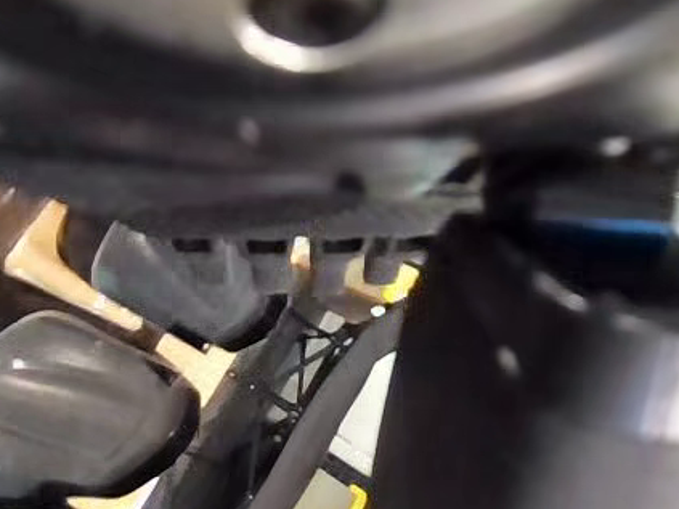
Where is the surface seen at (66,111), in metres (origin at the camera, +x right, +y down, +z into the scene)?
(-0.028, -0.014, 0.049)

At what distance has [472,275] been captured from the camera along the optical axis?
0.174 feet

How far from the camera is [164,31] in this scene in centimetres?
4.7

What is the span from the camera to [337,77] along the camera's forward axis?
1.92 inches

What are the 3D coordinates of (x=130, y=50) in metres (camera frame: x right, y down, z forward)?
(-0.020, -0.019, 0.047)

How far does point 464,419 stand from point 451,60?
0.036 m

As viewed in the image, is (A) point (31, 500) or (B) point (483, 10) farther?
(A) point (31, 500)

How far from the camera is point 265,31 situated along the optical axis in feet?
0.158

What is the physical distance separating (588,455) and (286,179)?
41mm

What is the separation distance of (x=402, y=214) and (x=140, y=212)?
3.4 cm

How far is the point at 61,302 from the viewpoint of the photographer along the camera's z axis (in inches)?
11.78

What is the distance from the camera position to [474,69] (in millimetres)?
48

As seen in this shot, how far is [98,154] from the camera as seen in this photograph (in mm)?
53

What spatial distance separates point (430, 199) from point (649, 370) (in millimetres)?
28

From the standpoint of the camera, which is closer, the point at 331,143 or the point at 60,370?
the point at 331,143

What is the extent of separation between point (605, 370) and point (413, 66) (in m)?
0.033

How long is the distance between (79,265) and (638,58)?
32.0 centimetres

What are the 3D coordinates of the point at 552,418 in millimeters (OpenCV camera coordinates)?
(20, 16, 46)

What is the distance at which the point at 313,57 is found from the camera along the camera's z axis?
0.049 metres

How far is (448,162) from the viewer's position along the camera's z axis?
0.055 m
